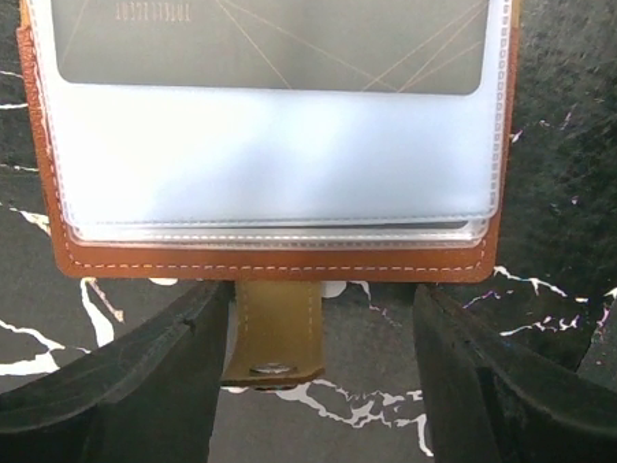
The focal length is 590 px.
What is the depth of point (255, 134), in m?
0.12
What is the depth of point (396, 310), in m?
0.15
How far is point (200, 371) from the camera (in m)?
0.12
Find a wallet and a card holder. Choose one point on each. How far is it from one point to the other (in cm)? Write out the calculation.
Wallet: pixel (270, 32), depth ≈ 11.7 cm
Card holder: pixel (164, 207), depth ≈ 13.1 cm
Difference in the image plane ≈ 4.2 cm
Depth difference = 13.1 - 11.7 = 1.4 cm
Total distance = √(difference in the image plane² + depth difference²) = √(4.2² + 1.4²) = 4.4 cm
